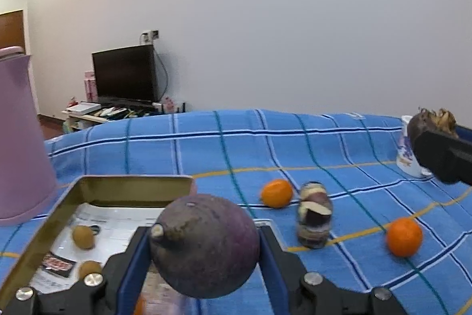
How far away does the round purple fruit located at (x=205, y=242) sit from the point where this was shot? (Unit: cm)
9.1 cm
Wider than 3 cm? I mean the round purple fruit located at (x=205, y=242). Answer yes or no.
yes
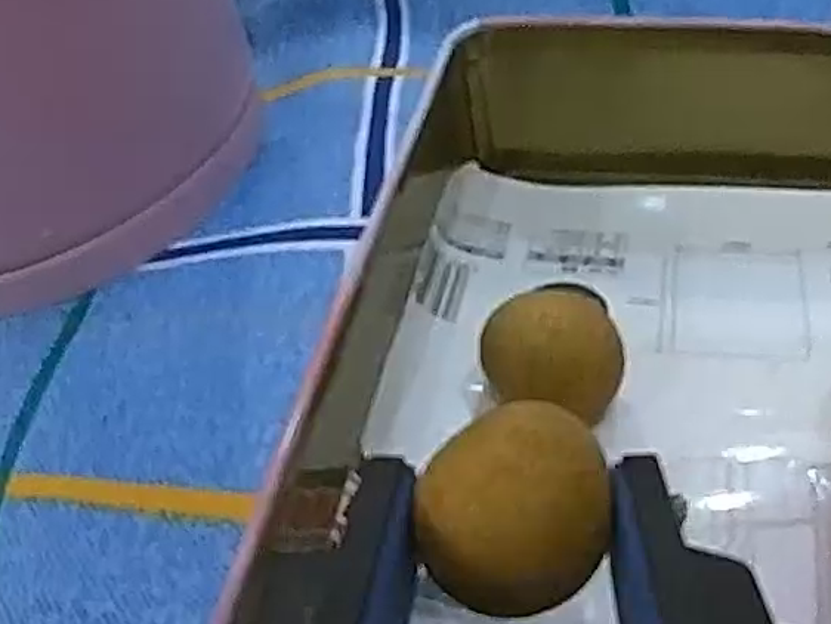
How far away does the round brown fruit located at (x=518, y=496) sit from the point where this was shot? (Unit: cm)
10.6 cm
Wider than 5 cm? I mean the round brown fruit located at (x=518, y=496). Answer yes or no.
no
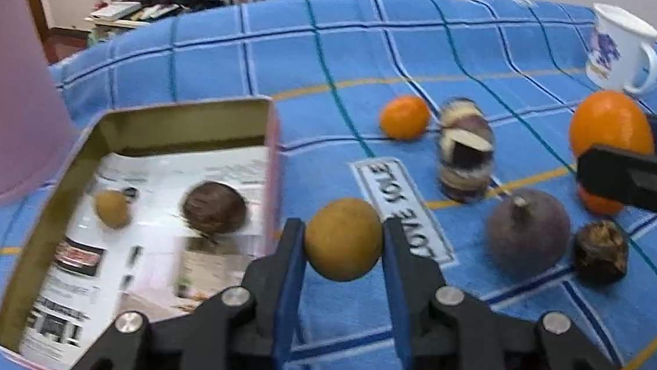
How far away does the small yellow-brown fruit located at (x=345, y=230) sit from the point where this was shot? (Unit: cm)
10.6 cm
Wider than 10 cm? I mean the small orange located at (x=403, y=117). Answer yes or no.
no
